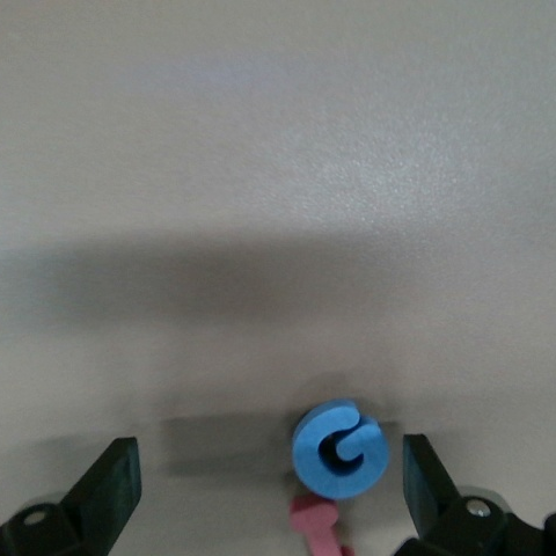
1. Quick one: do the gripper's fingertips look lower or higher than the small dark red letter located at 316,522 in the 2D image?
The gripper's fingertips are higher in the 2D image.
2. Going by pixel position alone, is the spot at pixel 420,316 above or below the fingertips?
In the image, the spot at pixel 420,316 is above the fingertips.
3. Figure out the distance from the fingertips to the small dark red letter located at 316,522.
I'd put it at 31 mm.
